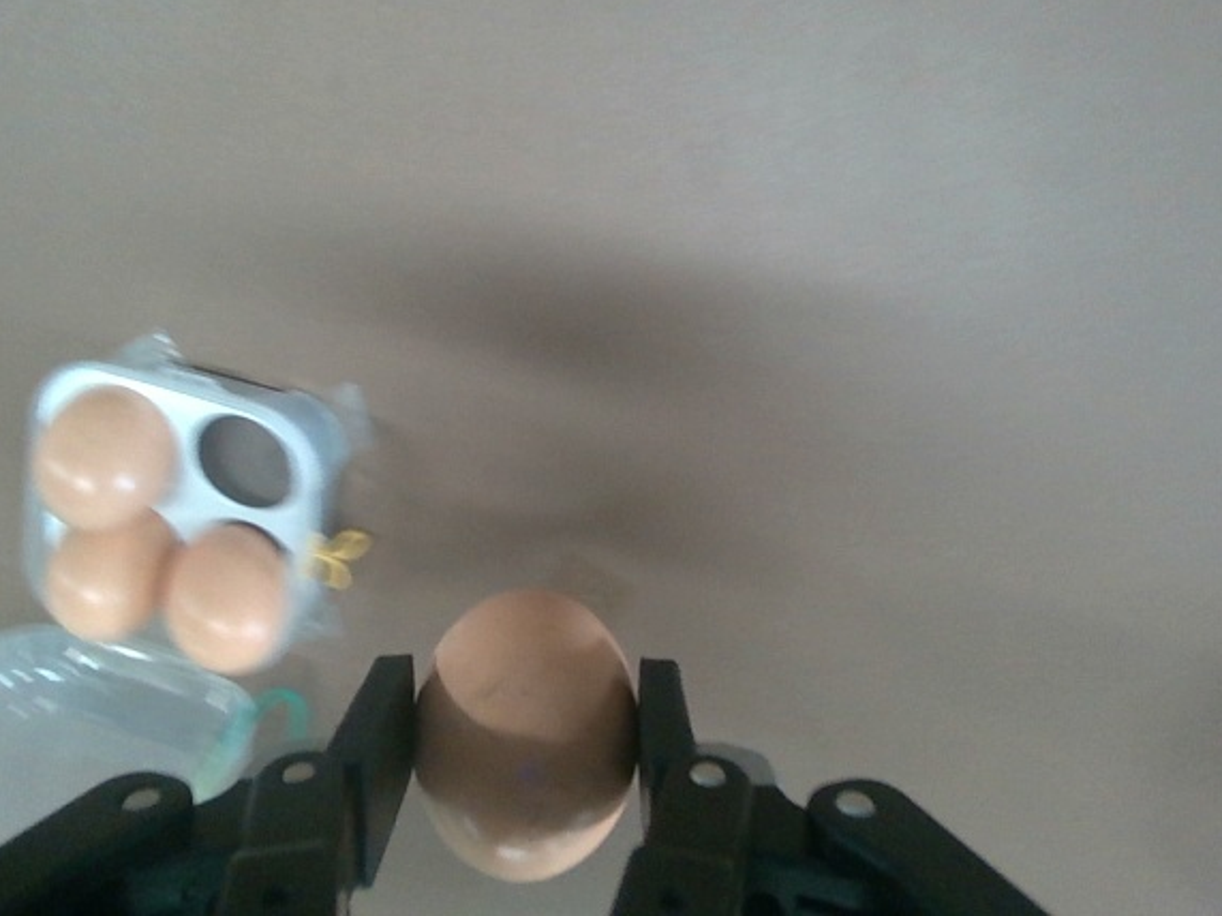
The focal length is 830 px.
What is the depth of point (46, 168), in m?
0.305
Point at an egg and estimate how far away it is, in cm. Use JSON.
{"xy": [105, 450], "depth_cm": 27.0}
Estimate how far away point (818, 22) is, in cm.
25.6
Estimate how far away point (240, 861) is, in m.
0.093
